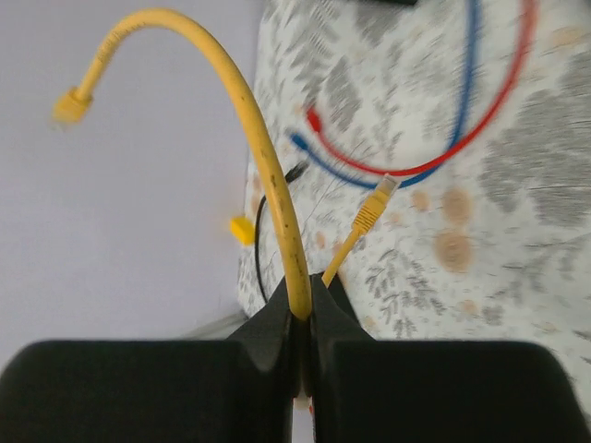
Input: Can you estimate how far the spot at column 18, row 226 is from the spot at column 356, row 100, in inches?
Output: About 16.6 inches
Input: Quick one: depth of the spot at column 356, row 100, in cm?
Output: About 40.7 centimeters
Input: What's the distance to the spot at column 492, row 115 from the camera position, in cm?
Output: About 29.2 centimeters
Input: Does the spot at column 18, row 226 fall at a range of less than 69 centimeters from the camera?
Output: Yes
